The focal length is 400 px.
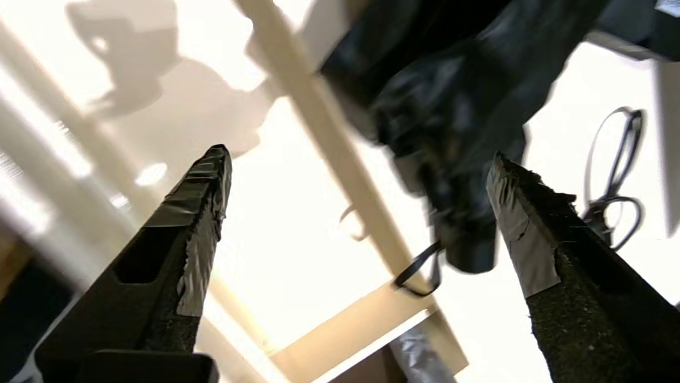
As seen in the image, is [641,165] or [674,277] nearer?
[641,165]

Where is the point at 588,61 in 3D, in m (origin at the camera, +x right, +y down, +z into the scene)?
(0.188, -0.098, 0.309)

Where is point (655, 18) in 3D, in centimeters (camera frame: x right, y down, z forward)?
(21.7, -12.0, 28.2)

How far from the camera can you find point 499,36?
17.6cm

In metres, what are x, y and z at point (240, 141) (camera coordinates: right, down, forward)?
(-0.094, -0.047, 0.371)

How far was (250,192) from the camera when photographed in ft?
1.293

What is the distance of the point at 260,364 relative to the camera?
0.381 metres

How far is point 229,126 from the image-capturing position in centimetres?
36.3

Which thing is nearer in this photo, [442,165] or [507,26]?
[507,26]

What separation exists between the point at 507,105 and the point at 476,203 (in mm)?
61

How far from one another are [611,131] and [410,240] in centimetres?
19.9

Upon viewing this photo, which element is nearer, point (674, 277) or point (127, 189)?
point (127, 189)

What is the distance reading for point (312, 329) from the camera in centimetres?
48.3

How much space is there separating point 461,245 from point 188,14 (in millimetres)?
276

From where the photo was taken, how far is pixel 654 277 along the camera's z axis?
450 mm

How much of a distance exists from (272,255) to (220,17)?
238 millimetres

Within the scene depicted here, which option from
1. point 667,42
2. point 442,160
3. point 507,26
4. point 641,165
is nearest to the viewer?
point 507,26

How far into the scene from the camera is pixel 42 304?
0.651 meters

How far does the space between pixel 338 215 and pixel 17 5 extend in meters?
0.324

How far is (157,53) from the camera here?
12.56 inches

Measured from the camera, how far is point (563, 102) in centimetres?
31.5

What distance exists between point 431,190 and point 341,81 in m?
0.097

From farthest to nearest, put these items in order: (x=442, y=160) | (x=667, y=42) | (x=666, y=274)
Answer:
(x=666, y=274) > (x=667, y=42) > (x=442, y=160)
